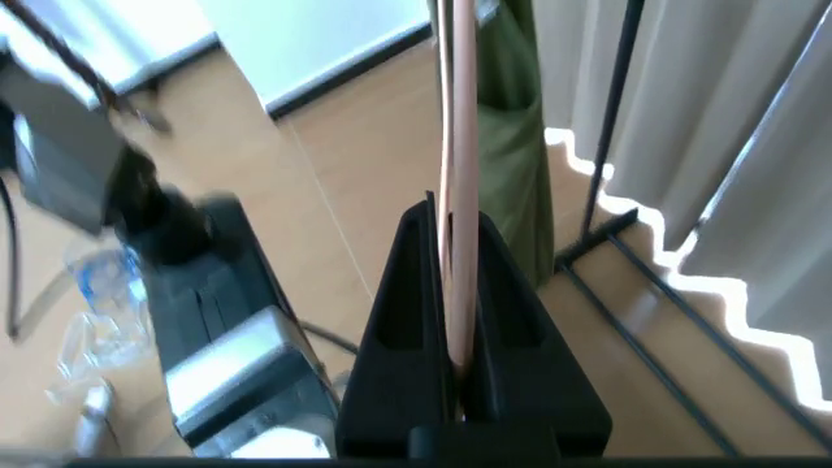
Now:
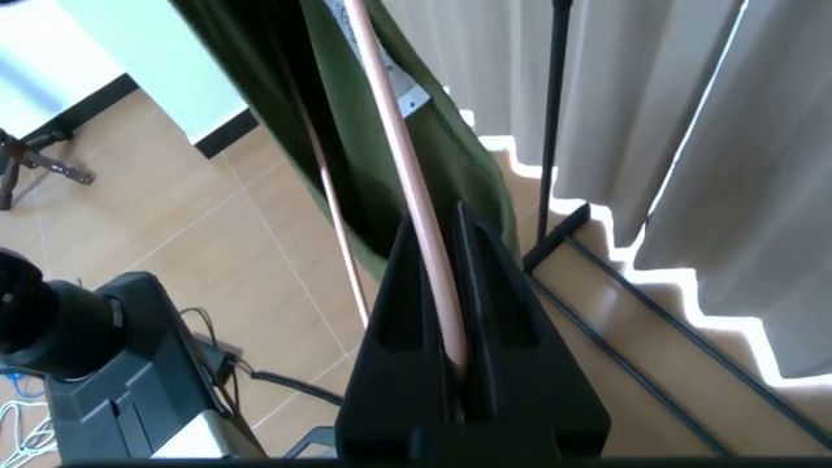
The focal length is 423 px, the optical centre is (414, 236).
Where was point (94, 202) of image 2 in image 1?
[169, 153]
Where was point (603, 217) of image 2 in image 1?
[652, 221]
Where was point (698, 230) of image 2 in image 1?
[750, 240]
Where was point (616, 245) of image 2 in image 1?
[664, 248]
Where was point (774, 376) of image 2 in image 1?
[811, 397]
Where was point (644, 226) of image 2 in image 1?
[693, 232]
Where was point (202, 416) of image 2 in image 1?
[268, 310]
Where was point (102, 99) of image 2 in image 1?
[186, 58]
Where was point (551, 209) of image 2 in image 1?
[599, 205]
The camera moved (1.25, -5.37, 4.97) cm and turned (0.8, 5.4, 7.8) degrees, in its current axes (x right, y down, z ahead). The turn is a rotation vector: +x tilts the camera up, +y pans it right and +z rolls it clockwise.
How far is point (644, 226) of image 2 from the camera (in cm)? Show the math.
Match in image 1: (693, 232)
Lens distortion: small
Corrected for the turn = (693, 232) rotated by (-0.8, -5.4, -7.8) degrees = (636, 205)
Shift in y = 205 - 226 = -21 px
Pixels from centre = 205 - 236 = -31 px
Depth = (focal length * move down - pixels from centre * move ahead) / shift = (423 * (-5.37) - (-31) * 4.97) / (-21) = (-2271.51 - (-154.07)) / (-21) = -2117.44 / (-21) = 100.8 cm
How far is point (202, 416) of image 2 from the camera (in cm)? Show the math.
Match in image 1: (268, 310)
Lens distortion: small
Corrected for the turn = (268, 310) rotated by (-0.8, -5.4, -7.8) degrees = (234, 342)
Shift in y = 342 - 416 = -74 px
Pixels from centre = 342 - 236 = 106 px
Depth = (focal length * move down - pixels from centre * move ahead) / shift = (423 * (-5.37) - 106 * 4.97) / (-74) = (-2271.51 - 526.82) / (-74) = -2798.33 / (-74) = 37.8 cm
